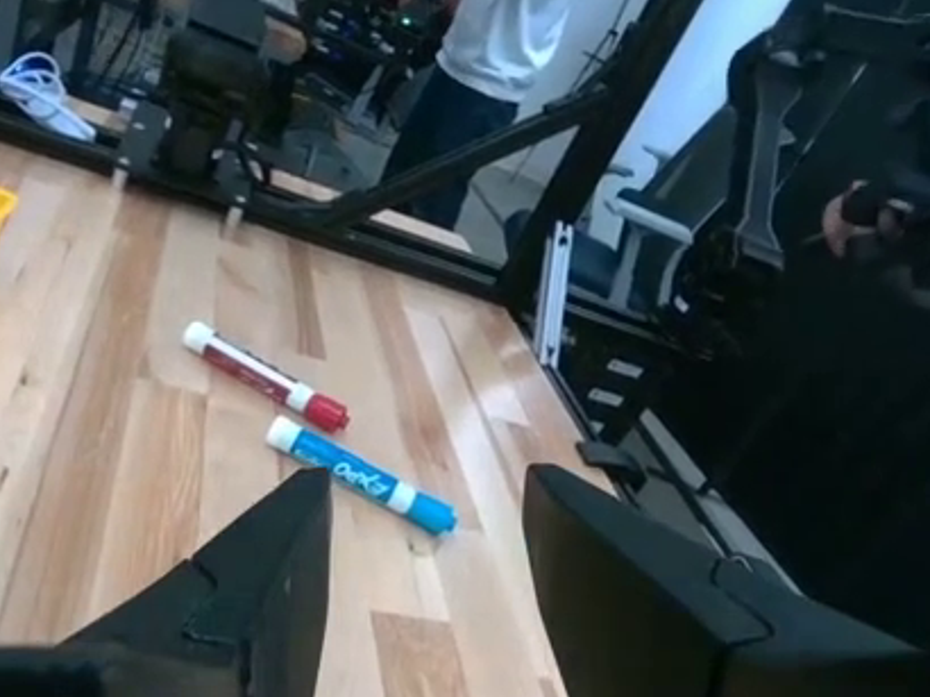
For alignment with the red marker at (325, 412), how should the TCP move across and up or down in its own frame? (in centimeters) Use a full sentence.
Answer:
Aligning the claw with the red marker at (325, 412) in the gripper frame takes 3.9 centimeters to the left and 12.9 centimeters down.
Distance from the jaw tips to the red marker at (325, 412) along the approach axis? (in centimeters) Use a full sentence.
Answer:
The forward distance from the fingertips along the approach axis to the red marker at (325, 412) is 34.1 centimeters.
